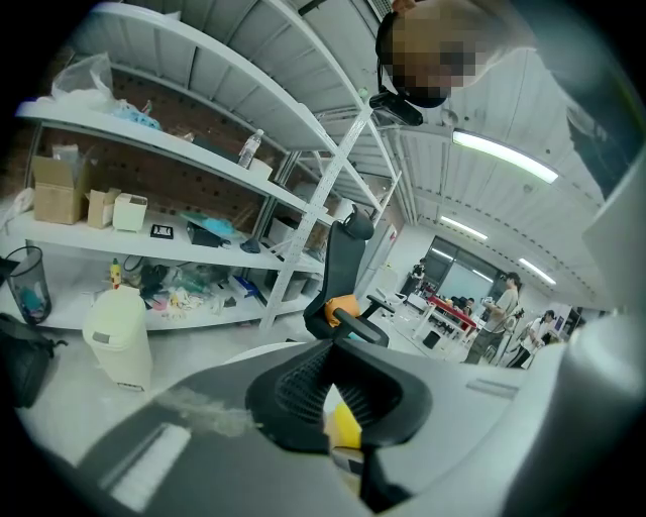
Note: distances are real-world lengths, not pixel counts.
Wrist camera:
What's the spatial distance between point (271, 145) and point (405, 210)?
The distance from point (271, 145) to point (405, 210) is 3.7 meters.
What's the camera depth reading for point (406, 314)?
Measured from the camera, point (406, 314) is 3.1 meters away.
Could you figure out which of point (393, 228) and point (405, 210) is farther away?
Comparing point (405, 210) and point (393, 228), the more distant object is point (405, 210).
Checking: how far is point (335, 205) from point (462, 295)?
Measured in 3D, the distance from point (335, 205) to point (462, 295) is 4.6 meters.
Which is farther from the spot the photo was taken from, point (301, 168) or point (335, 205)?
Comparing how far point (301, 168) and point (335, 205) are from the camera, the farther is point (335, 205).
